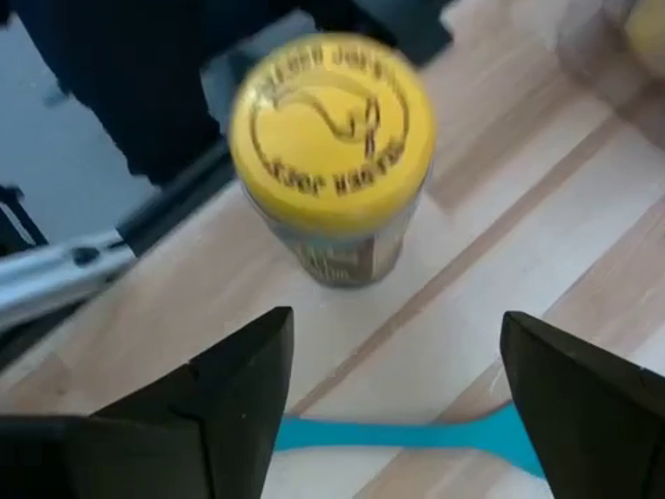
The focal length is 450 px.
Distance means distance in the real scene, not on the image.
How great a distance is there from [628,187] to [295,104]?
0.176 meters

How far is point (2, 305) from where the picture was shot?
17.4cm

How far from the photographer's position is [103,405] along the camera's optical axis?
0.656ft

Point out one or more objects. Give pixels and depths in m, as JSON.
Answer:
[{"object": "yellow-lidded jar", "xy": [329, 158], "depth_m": 0.101}]

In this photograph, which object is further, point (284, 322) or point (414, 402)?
point (414, 402)

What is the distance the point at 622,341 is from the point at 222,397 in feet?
0.617

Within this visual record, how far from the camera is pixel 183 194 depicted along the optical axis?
0.718 feet

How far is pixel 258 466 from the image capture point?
0.268ft

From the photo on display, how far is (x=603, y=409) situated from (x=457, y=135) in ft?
0.556

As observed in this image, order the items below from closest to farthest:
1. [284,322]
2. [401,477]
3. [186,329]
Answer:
[284,322]
[401,477]
[186,329]

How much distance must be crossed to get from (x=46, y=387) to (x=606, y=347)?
0.245 meters

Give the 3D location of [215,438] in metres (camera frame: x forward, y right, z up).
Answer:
(0.062, -0.016, -0.026)

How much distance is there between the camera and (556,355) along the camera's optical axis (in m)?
0.078

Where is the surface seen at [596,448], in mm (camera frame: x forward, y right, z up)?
(67, 41, -31)

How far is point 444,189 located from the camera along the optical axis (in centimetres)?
20.9

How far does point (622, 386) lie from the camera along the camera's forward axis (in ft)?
0.210

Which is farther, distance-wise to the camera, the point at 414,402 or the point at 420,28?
the point at 420,28

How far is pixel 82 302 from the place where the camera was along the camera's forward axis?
8.30 inches
